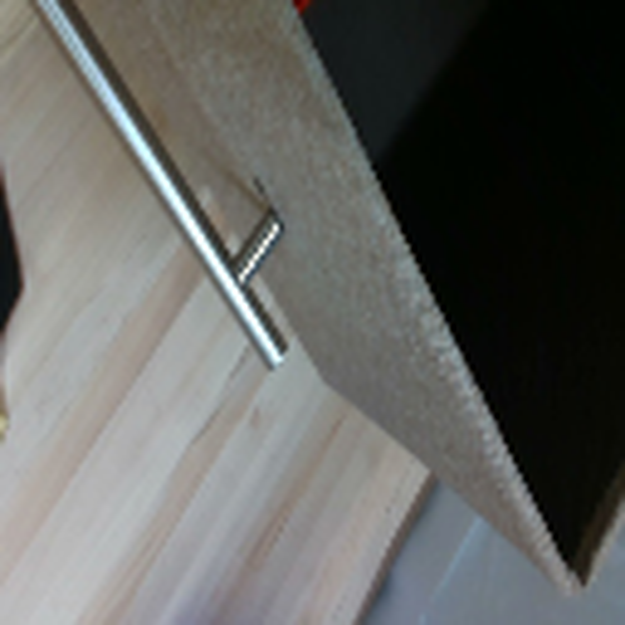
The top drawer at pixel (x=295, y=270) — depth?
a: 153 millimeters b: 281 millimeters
b
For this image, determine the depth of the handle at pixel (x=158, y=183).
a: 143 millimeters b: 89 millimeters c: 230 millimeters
c
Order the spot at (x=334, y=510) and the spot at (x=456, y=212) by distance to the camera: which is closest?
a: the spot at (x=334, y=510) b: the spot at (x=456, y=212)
b
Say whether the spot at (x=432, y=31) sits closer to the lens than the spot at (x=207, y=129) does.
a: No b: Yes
a
